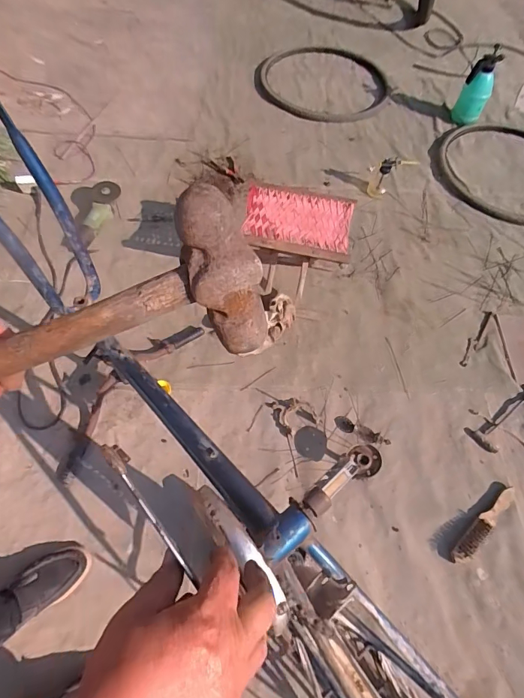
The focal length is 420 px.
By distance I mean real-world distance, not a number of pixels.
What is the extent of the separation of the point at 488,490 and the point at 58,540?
3.578 ft

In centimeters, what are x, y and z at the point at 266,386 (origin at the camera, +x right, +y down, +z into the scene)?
(1.2, 10.9, 120.2)

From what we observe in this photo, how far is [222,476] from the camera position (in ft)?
1.798

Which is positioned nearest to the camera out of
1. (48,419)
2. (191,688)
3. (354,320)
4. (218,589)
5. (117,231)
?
(191,688)

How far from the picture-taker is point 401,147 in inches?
65.17

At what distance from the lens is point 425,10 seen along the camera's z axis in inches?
74.44

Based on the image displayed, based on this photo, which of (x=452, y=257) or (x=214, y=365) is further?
(x=452, y=257)

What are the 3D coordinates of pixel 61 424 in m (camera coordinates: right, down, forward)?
(-0.542, 0.204, 1.132)

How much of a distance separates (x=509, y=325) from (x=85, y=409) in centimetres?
130.5

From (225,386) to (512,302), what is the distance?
3.167 ft

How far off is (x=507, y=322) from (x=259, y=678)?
1194mm

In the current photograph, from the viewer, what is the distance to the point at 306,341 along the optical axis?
1278 mm

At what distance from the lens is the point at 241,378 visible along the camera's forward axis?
1209 millimetres

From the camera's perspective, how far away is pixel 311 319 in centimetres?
131.4

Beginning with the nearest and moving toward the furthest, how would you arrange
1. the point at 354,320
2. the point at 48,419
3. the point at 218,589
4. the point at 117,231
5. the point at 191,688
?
1. the point at 191,688
2. the point at 218,589
3. the point at 48,419
4. the point at 354,320
5. the point at 117,231

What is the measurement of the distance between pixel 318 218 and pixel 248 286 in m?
0.928

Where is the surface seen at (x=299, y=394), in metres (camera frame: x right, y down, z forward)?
(0.108, 0.130, 1.191)

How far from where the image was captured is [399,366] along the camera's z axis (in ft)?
4.090

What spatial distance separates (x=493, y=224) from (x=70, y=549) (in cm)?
165.1

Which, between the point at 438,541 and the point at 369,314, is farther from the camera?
the point at 369,314

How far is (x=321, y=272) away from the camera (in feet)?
4.534

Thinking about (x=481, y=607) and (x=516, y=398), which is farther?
(x=516, y=398)

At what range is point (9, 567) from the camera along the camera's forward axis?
965mm
